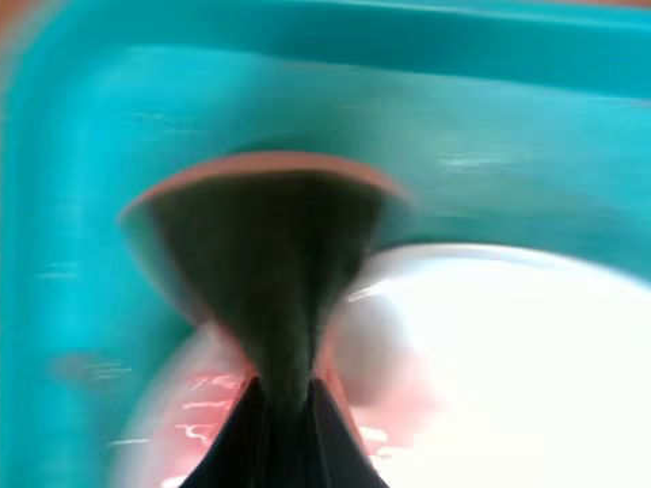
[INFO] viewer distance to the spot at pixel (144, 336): 14.0 centimetres.
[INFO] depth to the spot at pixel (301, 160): 13.1 centimetres.
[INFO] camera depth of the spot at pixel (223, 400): 14.0 centimetres.
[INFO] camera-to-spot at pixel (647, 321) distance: 13.6 centimetres.
